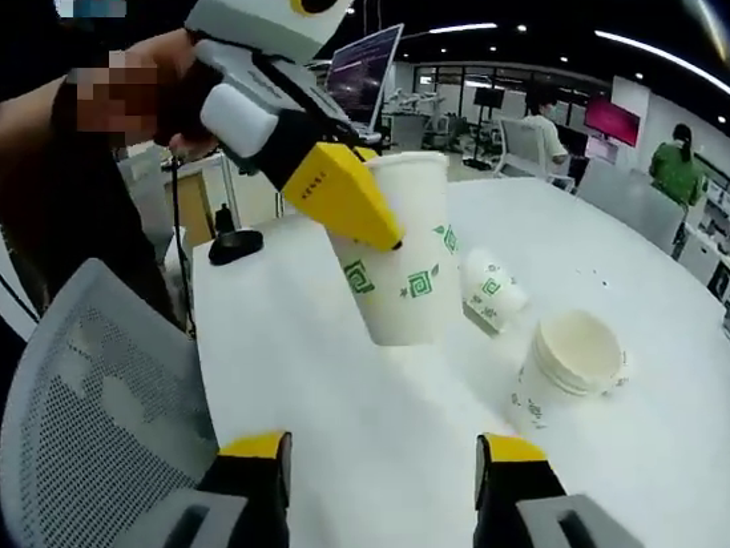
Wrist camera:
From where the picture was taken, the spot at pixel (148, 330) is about 0.228 metres away.
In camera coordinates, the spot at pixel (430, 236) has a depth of 0.112 metres.
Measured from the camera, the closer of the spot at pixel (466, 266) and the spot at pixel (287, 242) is the spot at pixel (466, 266).
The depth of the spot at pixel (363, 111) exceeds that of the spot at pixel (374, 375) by 0.233 metres.
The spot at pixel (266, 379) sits 0.252 metres from the camera.
